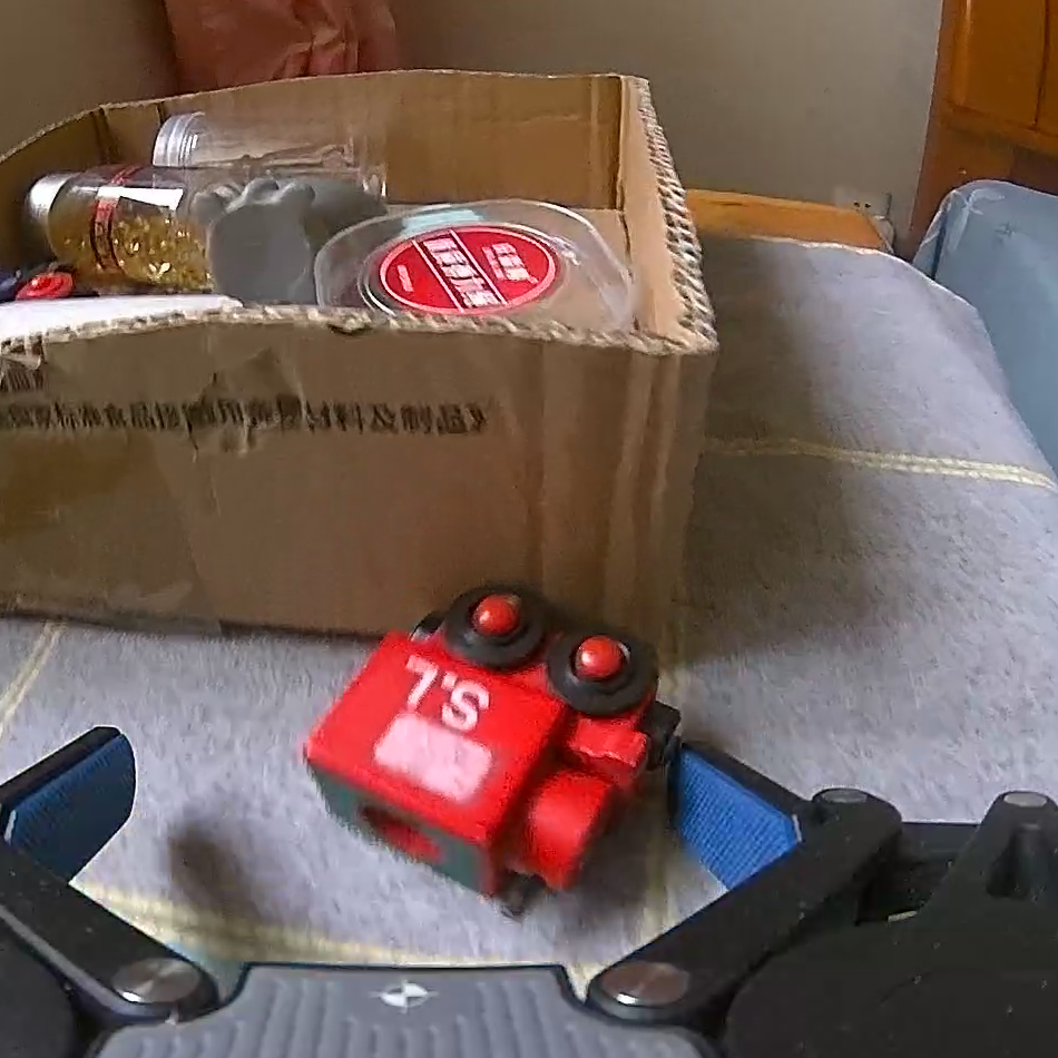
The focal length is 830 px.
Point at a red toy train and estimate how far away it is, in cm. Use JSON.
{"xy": [490, 737], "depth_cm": 13.0}
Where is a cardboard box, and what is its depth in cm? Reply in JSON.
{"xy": [255, 466], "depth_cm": 14.7}
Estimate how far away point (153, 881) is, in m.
0.145
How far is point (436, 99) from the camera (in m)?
0.311
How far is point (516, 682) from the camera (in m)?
0.139
